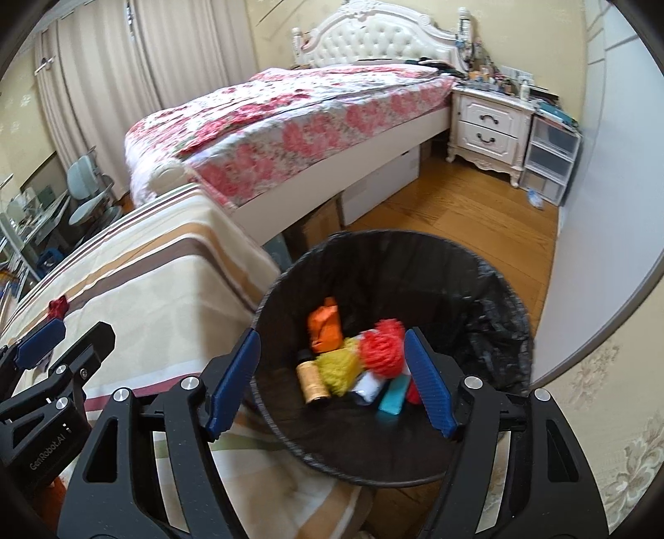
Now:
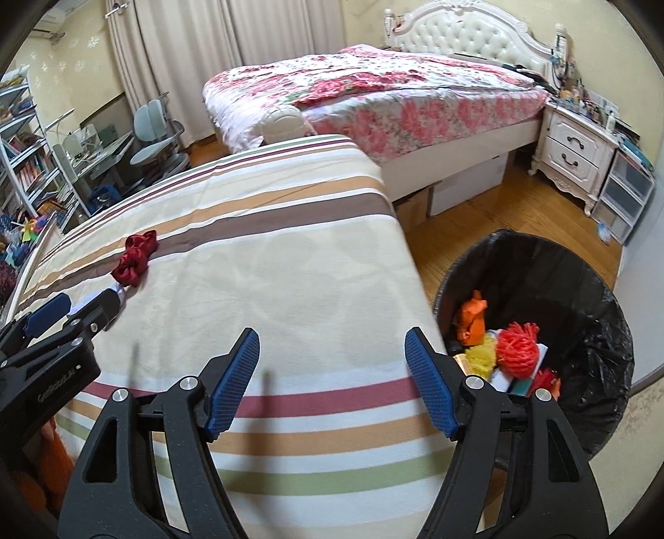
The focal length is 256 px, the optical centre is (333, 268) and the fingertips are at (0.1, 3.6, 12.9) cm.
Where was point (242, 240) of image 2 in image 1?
[107, 294]
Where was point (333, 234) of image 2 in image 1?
[151, 280]
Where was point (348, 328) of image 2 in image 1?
[145, 348]
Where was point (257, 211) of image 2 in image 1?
[117, 270]
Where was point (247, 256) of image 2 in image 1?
[108, 306]
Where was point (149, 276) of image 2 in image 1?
[64, 329]
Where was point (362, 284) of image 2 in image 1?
[157, 315]
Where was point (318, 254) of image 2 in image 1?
[141, 297]
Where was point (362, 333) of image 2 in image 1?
[149, 351]
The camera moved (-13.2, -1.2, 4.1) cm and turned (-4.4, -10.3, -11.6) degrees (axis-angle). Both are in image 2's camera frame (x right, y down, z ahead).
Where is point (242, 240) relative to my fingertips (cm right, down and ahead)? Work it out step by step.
Same point in image 1: (107, 294)
Lens distortion: too large to triangulate
Depth by eye: about 19.4 cm
Right of the camera: about -7.2 cm
Down from the camera: about -2.2 cm
From the fingertips = (right, down, depth) - fingertips = (-7.2, -2.2, 19.4) - (0.1, 3.6, 12.9) = (-7.3, -5.8, 6.5) cm
Is that point where the fingertips would close? no
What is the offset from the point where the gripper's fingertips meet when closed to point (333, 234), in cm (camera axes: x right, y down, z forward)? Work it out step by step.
Same point in image 1: (151, 280)
Lens distortion: too large to triangulate
Depth by eye: about 18.6 cm
Right of the camera = (x - centre x) * depth / focal length = (333 - 333) * 18.6 / 256 = 0.0 cm
Down from the camera = (y - centre y) * depth / focal length = (234 - 268) * 18.6 / 256 = -2.5 cm
From the fingertips = (right, down, depth) - fingertips = (0.0, -2.5, 18.6) - (0.1, 3.6, 12.9) = (-0.1, -6.1, 5.7) cm
Is that point where the fingertips would close? no
